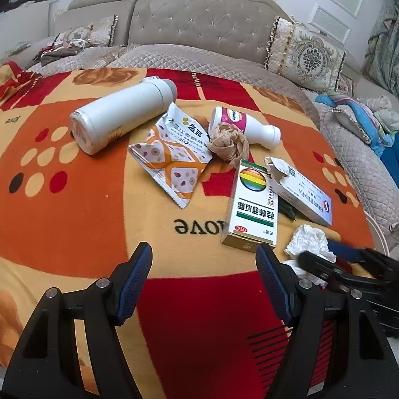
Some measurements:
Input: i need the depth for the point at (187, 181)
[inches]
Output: Close to 7.9 in.
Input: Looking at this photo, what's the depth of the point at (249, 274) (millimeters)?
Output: Its depth is about 174 mm.
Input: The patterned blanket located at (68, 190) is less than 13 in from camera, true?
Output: Yes.
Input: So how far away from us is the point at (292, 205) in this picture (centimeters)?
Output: Roughly 20.4 cm from the viewpoint.
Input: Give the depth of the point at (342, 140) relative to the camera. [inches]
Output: I'd say 33.5 in.
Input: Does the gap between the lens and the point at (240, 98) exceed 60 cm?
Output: No.
